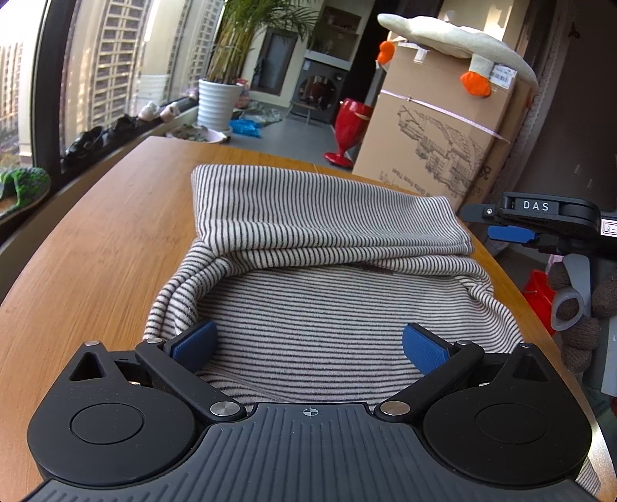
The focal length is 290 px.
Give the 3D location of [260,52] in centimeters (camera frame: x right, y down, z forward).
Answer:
(-64.0, -266.2, 309.5)

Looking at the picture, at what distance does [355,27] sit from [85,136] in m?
3.937

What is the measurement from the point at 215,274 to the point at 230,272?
0.050ft

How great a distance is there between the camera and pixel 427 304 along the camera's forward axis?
0.755 feet

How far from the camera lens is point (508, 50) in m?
0.475

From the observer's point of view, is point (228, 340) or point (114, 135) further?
point (114, 135)

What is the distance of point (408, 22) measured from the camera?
2.165 feet

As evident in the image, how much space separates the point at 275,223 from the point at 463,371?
0.170 metres

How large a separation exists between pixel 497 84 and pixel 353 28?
379.1 cm

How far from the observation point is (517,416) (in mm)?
47

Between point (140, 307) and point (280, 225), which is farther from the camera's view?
point (280, 225)

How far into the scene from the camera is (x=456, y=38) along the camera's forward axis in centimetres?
52.8

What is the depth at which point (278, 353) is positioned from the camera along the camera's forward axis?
0.501 feet

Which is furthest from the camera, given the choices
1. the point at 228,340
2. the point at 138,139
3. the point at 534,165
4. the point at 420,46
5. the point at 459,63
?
the point at 534,165

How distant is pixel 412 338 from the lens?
125 millimetres

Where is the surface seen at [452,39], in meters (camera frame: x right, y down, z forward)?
(0.381, -0.574, 0.538)

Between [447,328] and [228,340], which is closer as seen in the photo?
[228,340]

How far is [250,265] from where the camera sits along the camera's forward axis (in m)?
0.195

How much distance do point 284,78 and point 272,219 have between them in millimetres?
3920

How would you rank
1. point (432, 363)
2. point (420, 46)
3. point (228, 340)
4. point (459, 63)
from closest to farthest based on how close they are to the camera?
1. point (432, 363)
2. point (228, 340)
3. point (459, 63)
4. point (420, 46)

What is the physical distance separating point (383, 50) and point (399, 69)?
0.161 m

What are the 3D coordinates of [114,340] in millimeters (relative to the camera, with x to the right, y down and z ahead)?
(-110, 48, 131)

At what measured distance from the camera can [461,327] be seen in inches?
8.33
